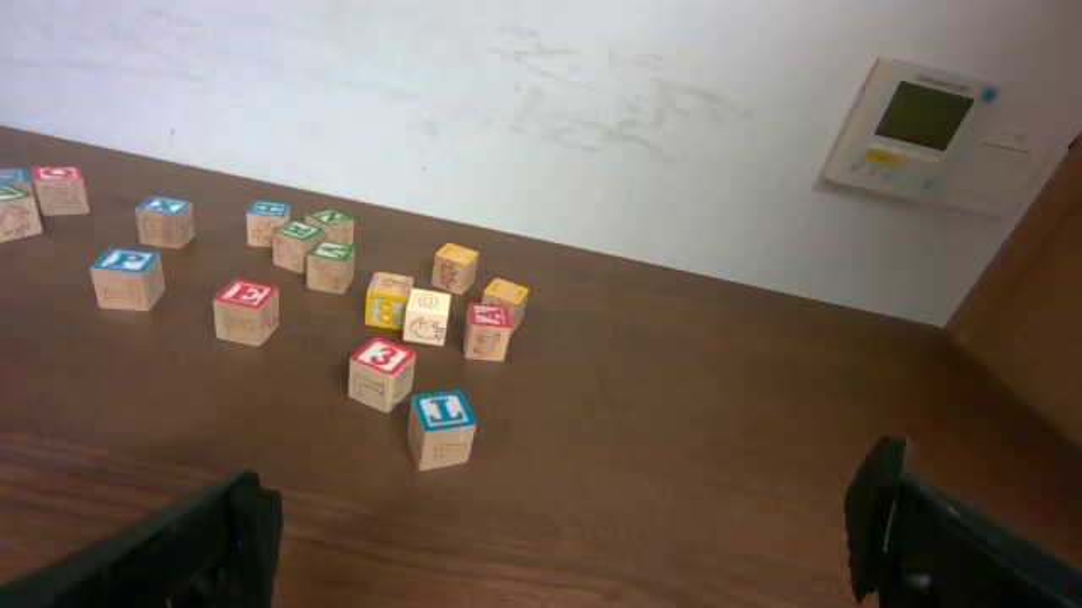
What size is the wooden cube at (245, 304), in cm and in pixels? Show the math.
Actual size ≈ 4.2 cm
Edges: (245, 281), (245, 343)
Size in the image = 343 - 281 = 62 px
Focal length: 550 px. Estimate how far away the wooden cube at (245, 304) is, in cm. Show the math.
Distance from the camera = focal length · actual size / size in the image = 550 · 4.2 / 62 = 37.3 cm
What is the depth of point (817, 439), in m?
0.419
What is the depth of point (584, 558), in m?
0.284
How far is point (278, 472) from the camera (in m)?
0.287
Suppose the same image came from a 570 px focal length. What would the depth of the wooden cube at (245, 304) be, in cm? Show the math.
Distance from the camera = focal length · actual size / size in the image = 570 · 4.2 / 62 = 38.6 cm
